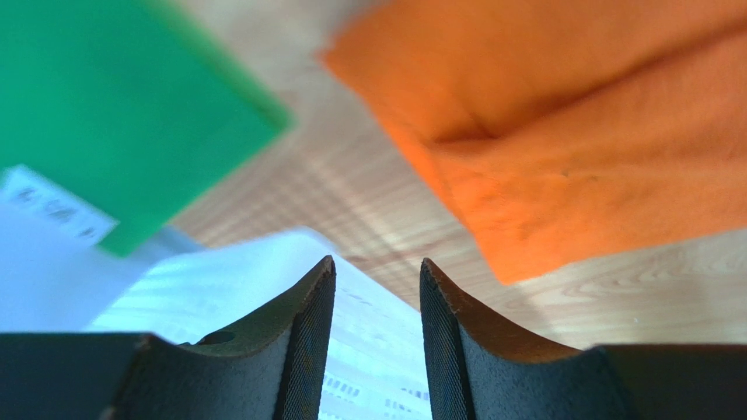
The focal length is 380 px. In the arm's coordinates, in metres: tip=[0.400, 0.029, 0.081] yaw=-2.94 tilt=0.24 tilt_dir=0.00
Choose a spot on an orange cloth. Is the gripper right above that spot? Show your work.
Orange cloth: pixel (558, 107)
Spot straight below the gripper: (408, 159)
Error right in the image ≈ 0.059 m
Error up in the image ≈ 0.040 m
Image right, in the arm's axes = (cos(yaw), sin(yaw)) = (cos(-2.94), sin(-2.94)) = (-0.980, -0.200)
Image up, in the arm's axes = (-sin(yaw), cos(yaw)) = (0.200, -0.980)
Move = error right × image right + error up × image up = 0.059 × (-0.980, -0.200) + 0.040 × (0.200, -0.980) = (-0.050, -0.051) m
Target = tip + move = (0.400, 0.029) + (-0.050, -0.051) = (0.350, -0.022) m
Length of the move = √((-0.050)² + (-0.051)²) = 0.071 m
Lined up (within 0.02 m)? 0.071 ≥ 0.02, so no
